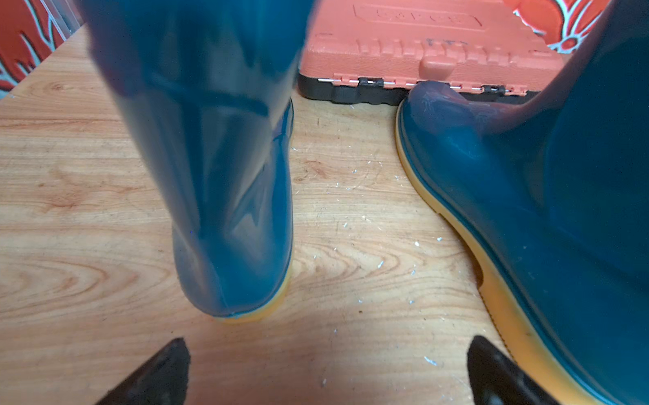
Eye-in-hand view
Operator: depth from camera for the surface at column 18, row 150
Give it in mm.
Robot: It's 217 millimetres away.
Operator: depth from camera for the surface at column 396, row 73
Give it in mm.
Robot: It's 258 millimetres away.
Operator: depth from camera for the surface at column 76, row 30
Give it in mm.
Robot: It's 364 millimetres away.
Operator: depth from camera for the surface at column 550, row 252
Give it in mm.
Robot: It's 138 millimetres away.
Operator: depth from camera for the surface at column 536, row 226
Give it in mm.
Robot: It's 146 millimetres away.
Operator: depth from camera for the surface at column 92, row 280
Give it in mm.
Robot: It's 165 millimetres away.
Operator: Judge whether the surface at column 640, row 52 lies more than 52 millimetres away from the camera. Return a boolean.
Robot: true
